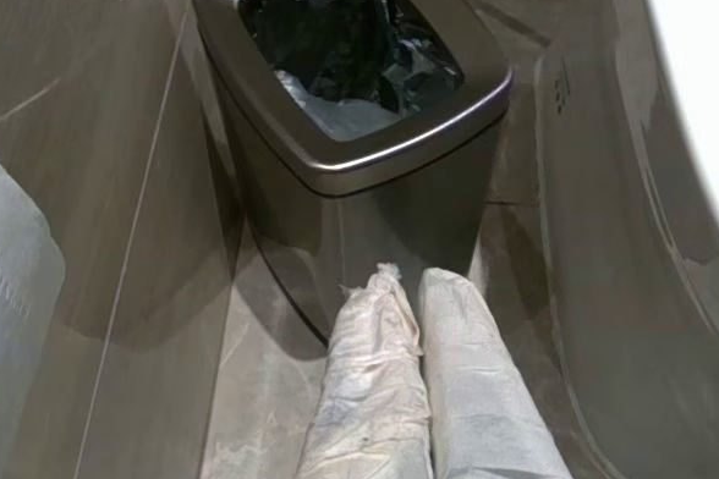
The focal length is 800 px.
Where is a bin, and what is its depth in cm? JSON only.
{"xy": [360, 67], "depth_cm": 65.6}
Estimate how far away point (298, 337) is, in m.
0.77
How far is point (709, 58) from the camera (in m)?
0.38
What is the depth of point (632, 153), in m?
0.43
